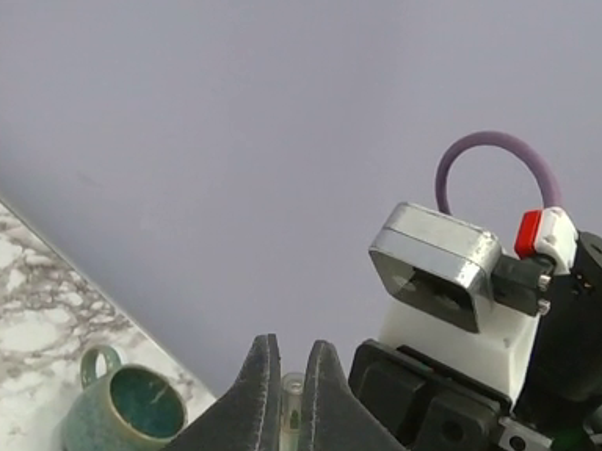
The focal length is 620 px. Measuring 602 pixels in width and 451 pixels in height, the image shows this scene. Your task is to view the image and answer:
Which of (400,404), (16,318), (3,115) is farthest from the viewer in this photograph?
(3,115)

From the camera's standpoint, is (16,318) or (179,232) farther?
(179,232)

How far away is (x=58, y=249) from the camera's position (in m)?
0.843

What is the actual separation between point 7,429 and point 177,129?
41.2 cm

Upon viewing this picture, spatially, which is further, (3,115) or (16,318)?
(3,115)

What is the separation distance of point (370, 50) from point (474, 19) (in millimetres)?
121

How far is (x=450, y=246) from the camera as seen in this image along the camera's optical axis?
0.206 meters

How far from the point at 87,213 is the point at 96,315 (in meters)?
0.161

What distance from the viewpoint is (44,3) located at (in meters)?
0.813

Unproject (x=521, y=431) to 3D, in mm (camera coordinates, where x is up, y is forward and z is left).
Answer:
(-73, 209, -79)

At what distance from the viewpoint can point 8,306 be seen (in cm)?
68.3

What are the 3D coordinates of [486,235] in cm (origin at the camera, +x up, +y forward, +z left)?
(-0.4, 20.5, -6.3)

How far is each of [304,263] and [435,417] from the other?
601 mm

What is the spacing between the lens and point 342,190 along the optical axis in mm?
776

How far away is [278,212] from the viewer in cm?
80.0

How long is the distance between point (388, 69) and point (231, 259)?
0.314m

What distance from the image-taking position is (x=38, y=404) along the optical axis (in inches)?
24.05

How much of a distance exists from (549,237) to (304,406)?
0.138 m

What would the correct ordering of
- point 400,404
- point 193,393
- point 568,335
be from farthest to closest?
point 193,393
point 568,335
point 400,404

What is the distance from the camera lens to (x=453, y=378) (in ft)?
0.746

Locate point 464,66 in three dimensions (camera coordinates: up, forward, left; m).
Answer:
(0.183, 0.717, -0.190)

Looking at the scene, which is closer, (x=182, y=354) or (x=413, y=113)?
(x=413, y=113)

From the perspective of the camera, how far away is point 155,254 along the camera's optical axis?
2.783 ft
